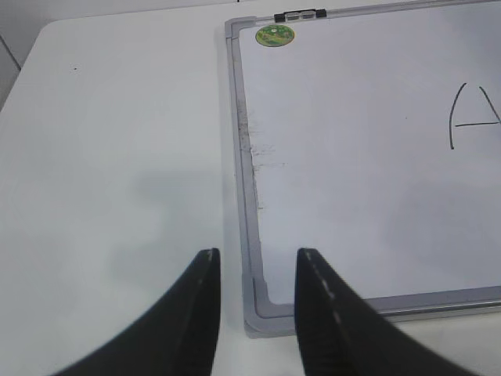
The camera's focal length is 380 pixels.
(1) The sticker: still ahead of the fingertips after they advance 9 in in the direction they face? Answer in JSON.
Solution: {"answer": true}
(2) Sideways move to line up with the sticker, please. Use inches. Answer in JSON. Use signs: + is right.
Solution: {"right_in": 1.0}
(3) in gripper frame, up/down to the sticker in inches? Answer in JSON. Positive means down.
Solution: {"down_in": -2.5}
